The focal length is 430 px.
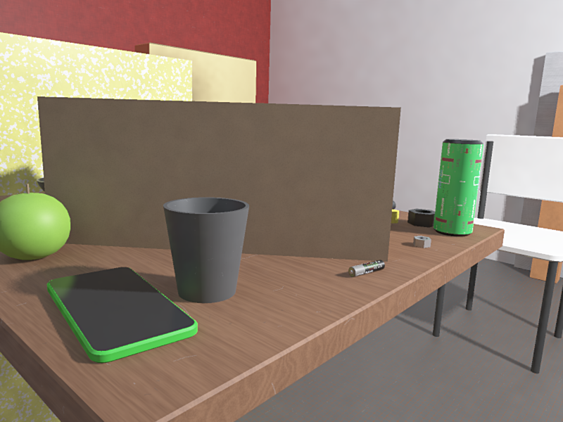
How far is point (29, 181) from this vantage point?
89.2cm

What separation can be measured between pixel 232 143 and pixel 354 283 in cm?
19.9

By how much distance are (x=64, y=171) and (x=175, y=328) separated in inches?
11.53

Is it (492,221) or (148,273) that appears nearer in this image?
(148,273)

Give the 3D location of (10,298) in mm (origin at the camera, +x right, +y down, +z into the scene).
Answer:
(-226, 73, 362)

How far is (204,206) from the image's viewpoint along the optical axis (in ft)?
1.33

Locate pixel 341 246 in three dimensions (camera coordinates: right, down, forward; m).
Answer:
(0.068, 0.040, 0.491)

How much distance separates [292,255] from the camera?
0.50 m

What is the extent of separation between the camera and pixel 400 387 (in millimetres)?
1484

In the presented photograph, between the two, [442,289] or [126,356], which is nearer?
[126,356]

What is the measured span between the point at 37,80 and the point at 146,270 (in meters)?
0.65

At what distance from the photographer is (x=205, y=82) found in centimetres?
175.4

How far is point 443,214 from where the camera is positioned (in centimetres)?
61.1

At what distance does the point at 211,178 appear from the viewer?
1.600 feet

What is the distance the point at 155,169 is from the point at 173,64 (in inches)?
27.47

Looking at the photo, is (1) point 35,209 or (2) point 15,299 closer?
(2) point 15,299

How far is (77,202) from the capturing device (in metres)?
0.51
